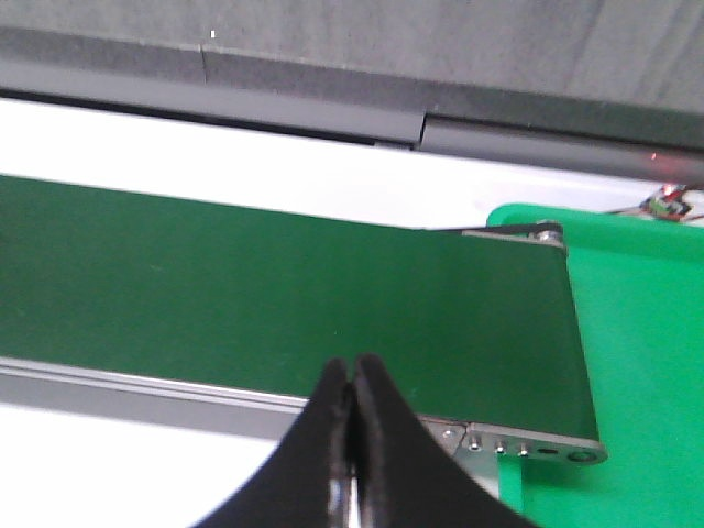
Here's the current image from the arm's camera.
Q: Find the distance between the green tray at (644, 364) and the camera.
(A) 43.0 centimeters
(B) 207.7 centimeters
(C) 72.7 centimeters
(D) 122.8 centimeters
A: A
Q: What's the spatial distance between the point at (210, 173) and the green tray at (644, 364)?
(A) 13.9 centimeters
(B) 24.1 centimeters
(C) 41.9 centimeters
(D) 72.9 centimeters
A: C
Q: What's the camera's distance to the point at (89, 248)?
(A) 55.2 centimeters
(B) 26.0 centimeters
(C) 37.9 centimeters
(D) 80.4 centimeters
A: C
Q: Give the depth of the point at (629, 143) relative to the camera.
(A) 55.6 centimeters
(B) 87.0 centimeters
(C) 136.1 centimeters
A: A
